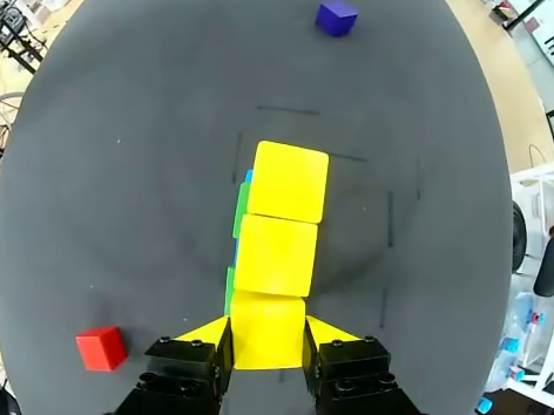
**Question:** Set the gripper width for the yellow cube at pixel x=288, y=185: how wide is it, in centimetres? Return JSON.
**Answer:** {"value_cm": 2.9}

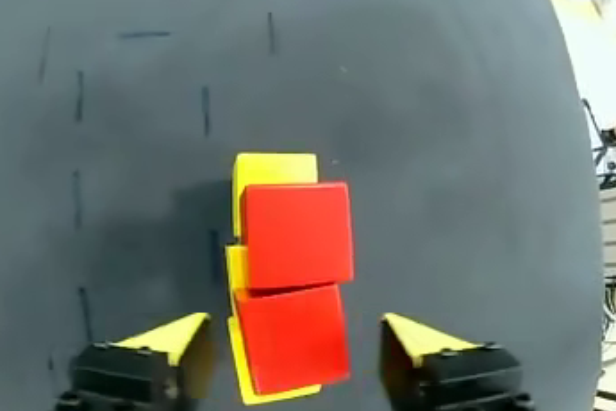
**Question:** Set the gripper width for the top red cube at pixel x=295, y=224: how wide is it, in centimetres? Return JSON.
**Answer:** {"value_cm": 3.2}

